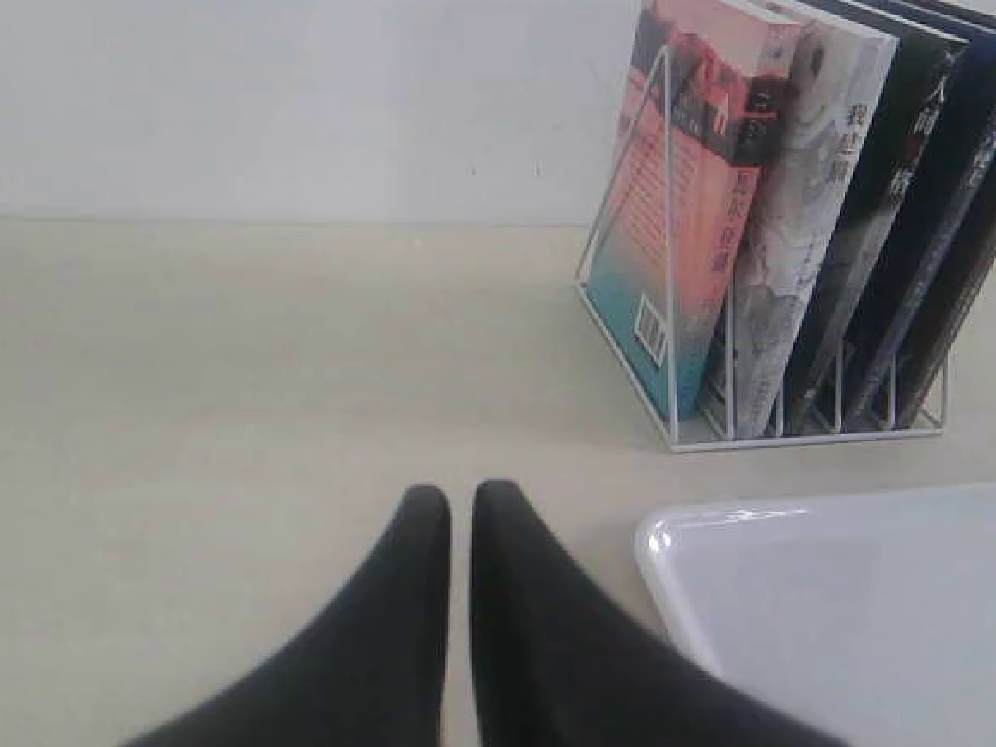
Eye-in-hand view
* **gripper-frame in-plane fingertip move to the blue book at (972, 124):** right: 0.229 meters and up: 0.035 meters
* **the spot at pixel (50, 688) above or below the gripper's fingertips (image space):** below
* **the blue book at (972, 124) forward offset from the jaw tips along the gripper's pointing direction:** 0.295 meters
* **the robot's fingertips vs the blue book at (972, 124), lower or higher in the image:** lower
